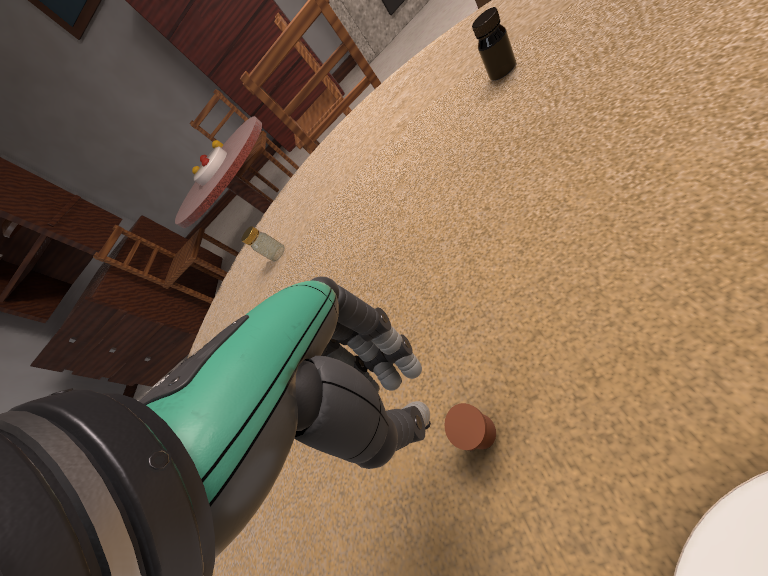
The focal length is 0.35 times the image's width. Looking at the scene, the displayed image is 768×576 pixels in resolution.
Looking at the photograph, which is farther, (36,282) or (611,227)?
(36,282)

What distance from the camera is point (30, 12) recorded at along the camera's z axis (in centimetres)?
292.8

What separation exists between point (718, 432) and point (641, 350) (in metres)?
0.063

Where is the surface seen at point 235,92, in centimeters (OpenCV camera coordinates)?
(-163.9, -215.8, 326.0)

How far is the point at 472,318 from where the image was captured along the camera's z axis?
1.107ft

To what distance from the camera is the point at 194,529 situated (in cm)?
5.3

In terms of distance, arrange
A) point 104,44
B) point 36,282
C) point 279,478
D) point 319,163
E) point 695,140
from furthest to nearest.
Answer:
1. point 104,44
2. point 36,282
3. point 319,163
4. point 279,478
5. point 695,140

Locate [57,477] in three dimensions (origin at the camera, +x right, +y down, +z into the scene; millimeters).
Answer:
(-50, 29, 45)

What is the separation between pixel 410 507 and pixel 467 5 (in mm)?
3554

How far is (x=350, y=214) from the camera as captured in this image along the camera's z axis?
0.617m

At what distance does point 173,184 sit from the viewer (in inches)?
169.92

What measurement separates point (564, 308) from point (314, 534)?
0.366 metres

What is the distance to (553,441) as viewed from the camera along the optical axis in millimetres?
242

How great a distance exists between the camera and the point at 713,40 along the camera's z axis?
0.314 meters

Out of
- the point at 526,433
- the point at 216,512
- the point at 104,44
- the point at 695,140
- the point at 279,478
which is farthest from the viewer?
the point at 104,44

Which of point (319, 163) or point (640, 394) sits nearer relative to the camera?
point (640, 394)

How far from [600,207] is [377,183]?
0.406 metres

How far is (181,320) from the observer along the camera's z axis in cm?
261.4

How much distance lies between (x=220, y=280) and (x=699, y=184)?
141.71 inches

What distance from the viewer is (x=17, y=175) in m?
2.215

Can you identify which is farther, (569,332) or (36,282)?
(36,282)

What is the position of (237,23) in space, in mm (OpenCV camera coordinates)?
(-1435, -2591, 2893)

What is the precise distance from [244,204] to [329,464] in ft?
14.206
